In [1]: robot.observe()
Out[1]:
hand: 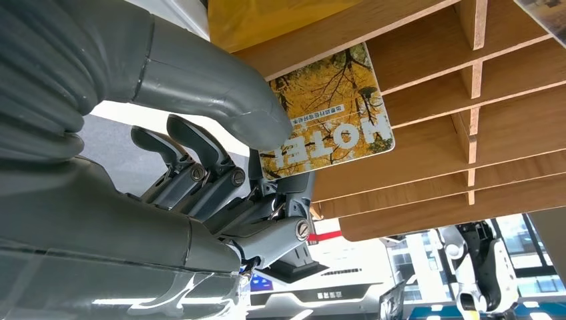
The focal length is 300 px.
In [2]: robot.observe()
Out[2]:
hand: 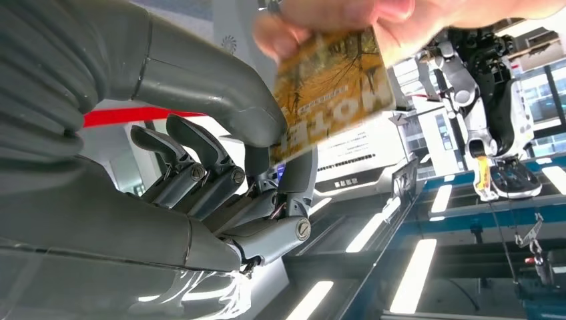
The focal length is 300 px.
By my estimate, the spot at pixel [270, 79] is 1.35 m from the camera.
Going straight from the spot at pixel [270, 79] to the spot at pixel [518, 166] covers 1.52 m.
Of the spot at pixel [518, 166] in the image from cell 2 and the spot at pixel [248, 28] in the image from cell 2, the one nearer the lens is the spot at pixel [248, 28] in the image from cell 2.
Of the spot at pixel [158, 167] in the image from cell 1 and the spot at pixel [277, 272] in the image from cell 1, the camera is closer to the spot at pixel [277, 272] in the image from cell 1.
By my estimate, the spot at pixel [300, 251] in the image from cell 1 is 1.51 m from the camera.
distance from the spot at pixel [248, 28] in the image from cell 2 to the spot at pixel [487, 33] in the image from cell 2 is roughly 1.31 m
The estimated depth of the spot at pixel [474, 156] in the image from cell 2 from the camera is 1.59 m.
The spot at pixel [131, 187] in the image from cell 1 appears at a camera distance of 3.11 m.
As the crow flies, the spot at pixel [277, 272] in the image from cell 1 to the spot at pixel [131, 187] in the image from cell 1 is 2.37 m.
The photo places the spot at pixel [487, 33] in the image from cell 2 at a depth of 1.61 m.
